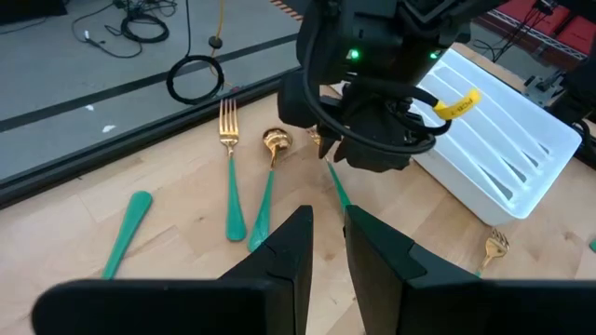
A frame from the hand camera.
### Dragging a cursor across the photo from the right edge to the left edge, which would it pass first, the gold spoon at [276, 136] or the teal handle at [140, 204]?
the gold spoon

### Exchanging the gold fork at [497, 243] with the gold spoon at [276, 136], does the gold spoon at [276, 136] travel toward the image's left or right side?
right

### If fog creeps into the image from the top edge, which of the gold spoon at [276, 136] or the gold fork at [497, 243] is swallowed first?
the gold spoon

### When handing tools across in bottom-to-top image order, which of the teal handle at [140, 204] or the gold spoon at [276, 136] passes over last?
the gold spoon

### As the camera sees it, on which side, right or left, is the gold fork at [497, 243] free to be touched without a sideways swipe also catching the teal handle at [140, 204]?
right

